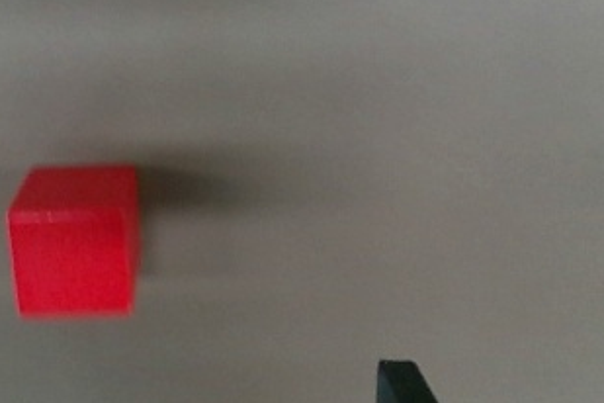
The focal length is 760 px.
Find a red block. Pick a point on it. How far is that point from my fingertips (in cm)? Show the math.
Where the fingertips would meet: pixel (156, 377), depth ~ 16.4 cm
Red block: pixel (73, 223), depth ~ 30.7 cm
Ahead = object depth - fingertip depth = 30.7 - 16.4 = 14.3 cm
Right of the fingertips ~ -4.2 cm
Down from the fingertips ~ -0.8 cm
Straight-line distance = sqrt(ahead**2 + right**2 + down**2) = sqrt(14.3**2 + (-4.2)**2 + (-0.8)**2) = 14.9 cm
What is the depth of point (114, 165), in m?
0.356
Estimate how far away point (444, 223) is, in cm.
36.8
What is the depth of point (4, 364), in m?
0.387
